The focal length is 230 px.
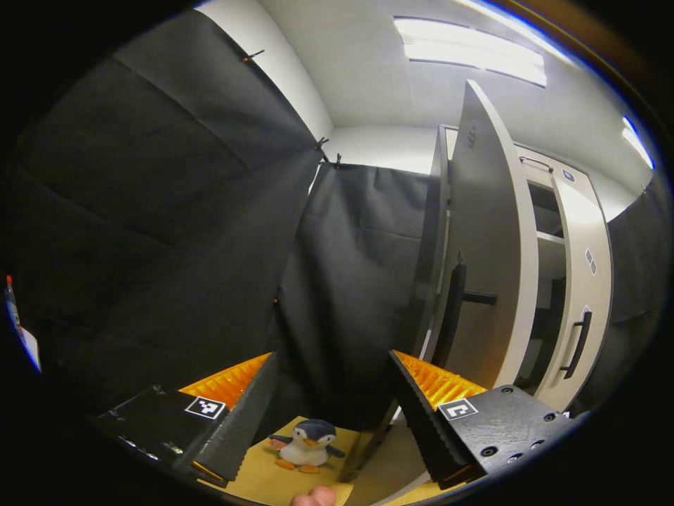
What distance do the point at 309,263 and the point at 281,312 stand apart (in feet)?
0.79

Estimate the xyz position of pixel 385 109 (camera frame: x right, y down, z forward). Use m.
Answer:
(0.463, -1.582, 1.720)

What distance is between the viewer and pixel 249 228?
26.63 inches

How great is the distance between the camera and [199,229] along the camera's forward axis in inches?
19.77

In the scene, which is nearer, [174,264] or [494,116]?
[494,116]

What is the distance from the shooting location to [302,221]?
935 millimetres

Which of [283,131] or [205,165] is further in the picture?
[283,131]

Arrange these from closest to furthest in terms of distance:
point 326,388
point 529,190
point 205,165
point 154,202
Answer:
1. point 529,190
2. point 154,202
3. point 205,165
4. point 326,388

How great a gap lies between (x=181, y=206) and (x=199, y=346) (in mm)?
427

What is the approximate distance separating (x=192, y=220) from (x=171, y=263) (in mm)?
133

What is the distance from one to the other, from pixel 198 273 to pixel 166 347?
24.5 cm

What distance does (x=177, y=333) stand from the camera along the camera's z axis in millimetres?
435

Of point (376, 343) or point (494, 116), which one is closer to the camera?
point (494, 116)

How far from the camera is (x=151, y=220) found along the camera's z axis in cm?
36.2

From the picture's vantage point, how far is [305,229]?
917mm

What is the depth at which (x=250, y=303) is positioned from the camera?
2.260ft

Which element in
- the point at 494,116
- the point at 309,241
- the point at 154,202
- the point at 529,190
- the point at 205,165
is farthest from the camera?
the point at 309,241

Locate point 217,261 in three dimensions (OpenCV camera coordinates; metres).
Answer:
(-0.336, 0.028, 0.567)

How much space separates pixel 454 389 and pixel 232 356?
73.3 cm

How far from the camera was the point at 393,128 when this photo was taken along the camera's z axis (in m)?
1.82

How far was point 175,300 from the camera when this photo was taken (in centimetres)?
43.6

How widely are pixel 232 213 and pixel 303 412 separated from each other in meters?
0.85

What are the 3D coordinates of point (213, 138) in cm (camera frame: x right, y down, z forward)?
(-34.7, -36.1, 47.9)
